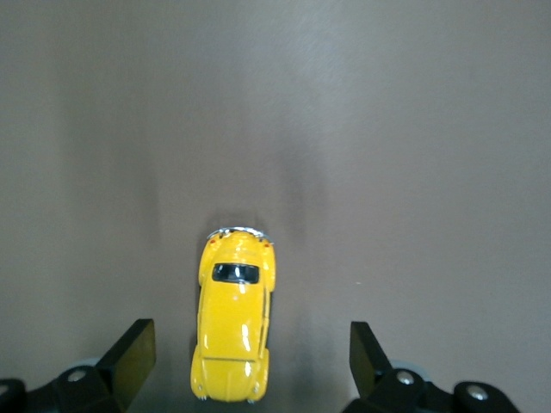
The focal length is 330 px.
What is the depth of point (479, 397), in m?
0.093
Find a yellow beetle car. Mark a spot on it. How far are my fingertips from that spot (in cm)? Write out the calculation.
Where the fingertips would meet: at (255, 329), depth ~ 16.4 cm
Yellow beetle car: at (230, 363), depth ~ 17.8 cm
Forward = object depth - fingertip depth = 17.8 - 16.4 = 1.4 cm
Right of the fingertips ~ -1.5 cm
Down from the fingertips ~ 2.4 cm
Total distance = sqrt(forward**2 + right**2 + down**2) = sqrt(1.4**2 + (-1.5)**2 + 2.4**2) = 3.2 cm
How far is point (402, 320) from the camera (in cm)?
22.4
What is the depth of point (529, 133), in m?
0.225
